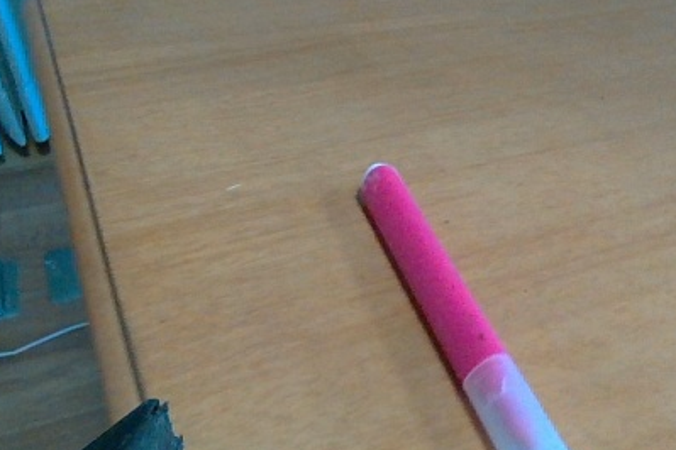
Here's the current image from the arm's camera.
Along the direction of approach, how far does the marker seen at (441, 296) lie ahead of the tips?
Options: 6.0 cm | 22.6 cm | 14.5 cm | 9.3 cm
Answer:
9.3 cm
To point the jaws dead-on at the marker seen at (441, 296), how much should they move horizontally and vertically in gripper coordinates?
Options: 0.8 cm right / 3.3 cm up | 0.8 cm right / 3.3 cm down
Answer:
0.8 cm right / 3.3 cm down
